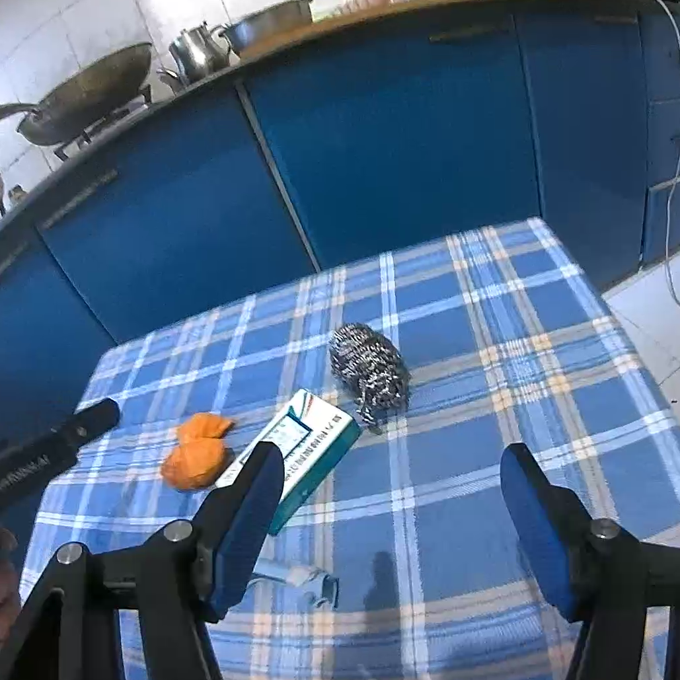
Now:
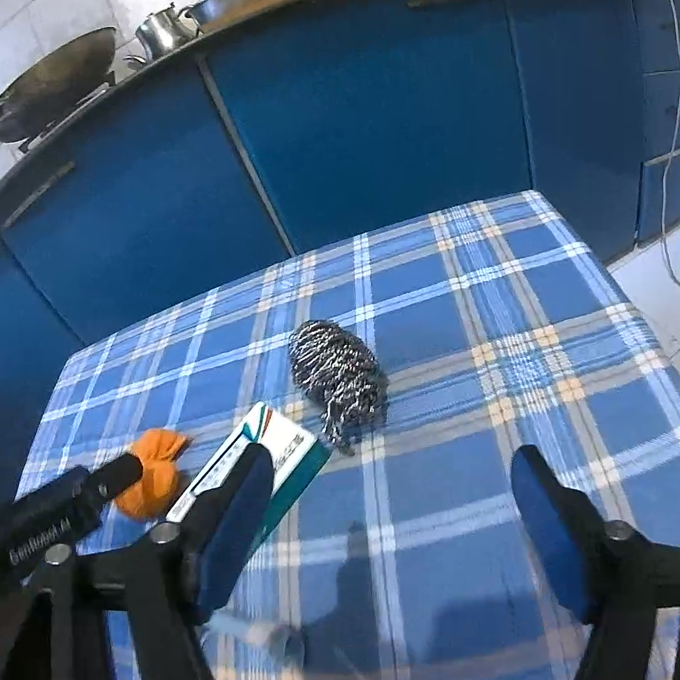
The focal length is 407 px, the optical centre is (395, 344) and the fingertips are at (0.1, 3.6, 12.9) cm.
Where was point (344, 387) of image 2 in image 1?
[377, 376]
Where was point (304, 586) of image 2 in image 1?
[337, 539]
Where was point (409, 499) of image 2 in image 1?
[426, 467]
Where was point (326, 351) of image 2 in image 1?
[361, 348]
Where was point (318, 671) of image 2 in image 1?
[346, 610]
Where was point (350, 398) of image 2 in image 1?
[381, 385]
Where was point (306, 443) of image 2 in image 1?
[343, 422]
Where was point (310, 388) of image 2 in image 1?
[347, 377]
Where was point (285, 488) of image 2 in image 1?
[323, 459]
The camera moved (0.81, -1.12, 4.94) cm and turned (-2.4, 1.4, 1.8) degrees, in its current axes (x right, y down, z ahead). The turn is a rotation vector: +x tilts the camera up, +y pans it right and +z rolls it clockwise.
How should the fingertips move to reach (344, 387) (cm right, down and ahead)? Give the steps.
Same point in image 1: (377, 376)
Lens distortion: small
Without the rotation = (377, 376) rotated by (2.4, -1.4, -1.8) degrees = (368, 360)
Disparity in y = 360 - 387 = -27 px
Pixels from centre = 360 - 344 = 16 px
Depth = (focal length * move down - pixels from centre * move ahead) / disparity = (407 * (-1.12) - 16 * 4.94) / (-27) = (-455.84 - 79.04) / (-27) = -534.88 / (-27) = 19.8 cm
Right of the camera = (x - centre x) * depth / focal length = (344 - 395) * 19.8 / 407 = -2.5 cm
Down from the camera = (y - centre y) * depth / focal length = (387 - 344) * 19.8 / 407 = 2.1 cm
Offset = (right, down, depth) - fingertips = (-2.5, 2.1, 19.8) - (0.1, 3.6, 12.9) = (-2.6, -1.5, 6.9) cm
Would closing now pinch that exact spot? no
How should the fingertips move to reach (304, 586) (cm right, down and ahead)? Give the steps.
Same point in image 1: (337, 539)
Lens distortion: too large to triangulate
Depth ≈ 16.1 cm
Right of the camera ≈ -4.2 cm
Down from the camera ≈ 11.2 cm
Offset = (right, down, depth) - fingertips = (-4.2, 11.2, 16.1) - (0.1, 3.6, 12.9) = (-4.3, 7.6, 3.2) cm
Would closing now pinch that exact spot? no
